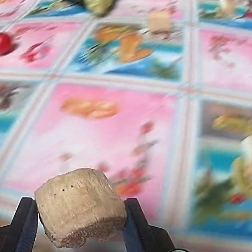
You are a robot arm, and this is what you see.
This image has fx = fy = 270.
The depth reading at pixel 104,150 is 20.7 cm.
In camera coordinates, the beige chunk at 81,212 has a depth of 10.0 cm.
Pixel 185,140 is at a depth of 21.0 cm.
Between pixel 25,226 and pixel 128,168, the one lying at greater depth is pixel 128,168.
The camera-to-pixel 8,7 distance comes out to 45.3 cm.
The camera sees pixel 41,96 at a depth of 25.3 cm.
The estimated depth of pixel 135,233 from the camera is 9.3 cm.
